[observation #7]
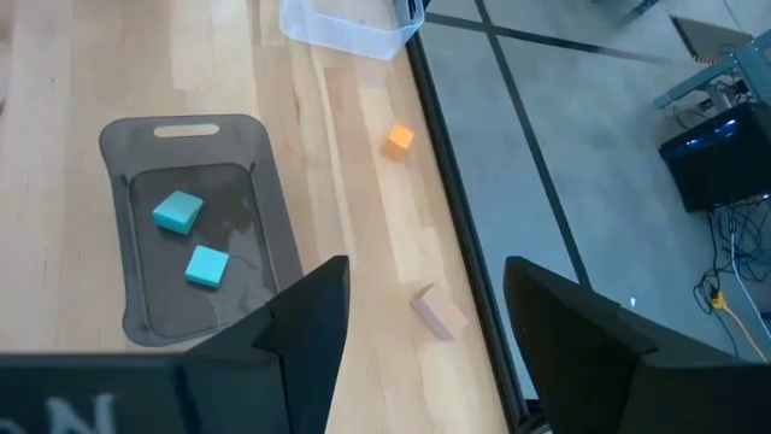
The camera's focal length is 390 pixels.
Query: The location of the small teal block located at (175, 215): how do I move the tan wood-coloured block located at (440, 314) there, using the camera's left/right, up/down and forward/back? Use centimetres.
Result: 26.3 to the left, then 11.5 up, then 8.6 back
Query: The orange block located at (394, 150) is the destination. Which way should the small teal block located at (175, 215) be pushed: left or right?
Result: right
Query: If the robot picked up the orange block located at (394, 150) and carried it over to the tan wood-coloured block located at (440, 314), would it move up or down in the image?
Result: down
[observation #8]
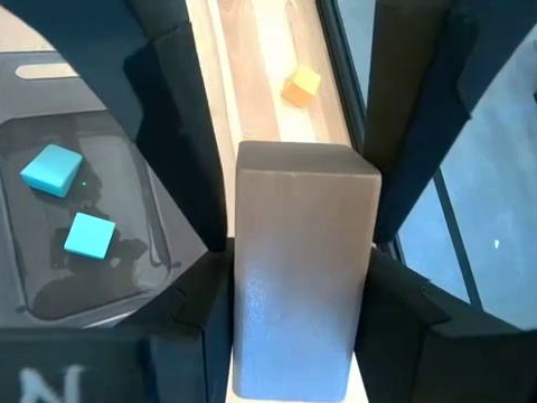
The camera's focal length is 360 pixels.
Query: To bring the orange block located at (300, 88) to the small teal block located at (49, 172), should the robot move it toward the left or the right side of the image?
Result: left
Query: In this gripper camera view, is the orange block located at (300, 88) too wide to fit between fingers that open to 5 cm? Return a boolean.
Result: False
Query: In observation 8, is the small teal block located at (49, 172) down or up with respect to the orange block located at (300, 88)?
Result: down
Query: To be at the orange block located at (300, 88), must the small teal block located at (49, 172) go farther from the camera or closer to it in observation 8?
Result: farther
